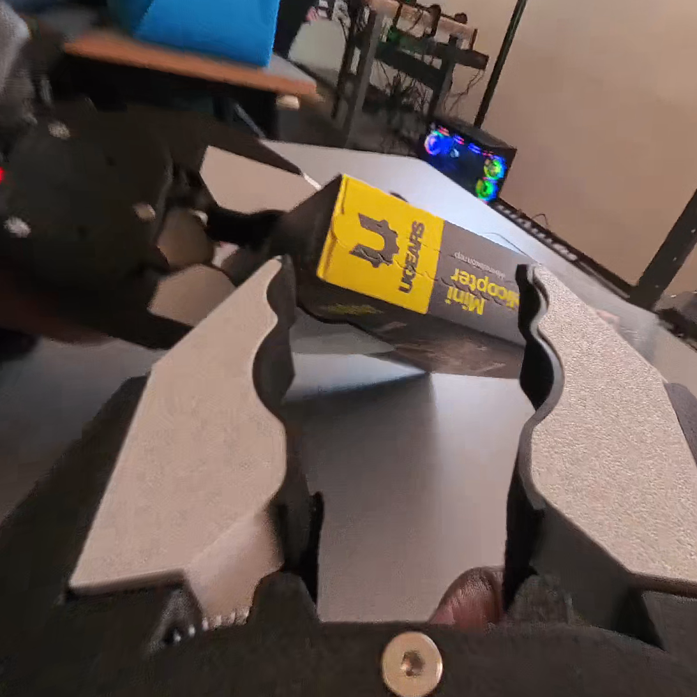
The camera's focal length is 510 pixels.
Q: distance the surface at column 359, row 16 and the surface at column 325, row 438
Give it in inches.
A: approximately 116.4 inches
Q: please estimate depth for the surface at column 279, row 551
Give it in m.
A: approximately 0.077 metres
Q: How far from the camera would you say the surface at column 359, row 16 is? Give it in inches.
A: approximately 103.9 inches
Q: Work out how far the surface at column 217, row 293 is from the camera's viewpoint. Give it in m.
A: approximately 0.219 metres
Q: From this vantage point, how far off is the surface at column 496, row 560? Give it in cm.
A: approximately 27.5 centimetres
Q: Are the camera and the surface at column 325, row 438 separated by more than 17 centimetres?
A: yes
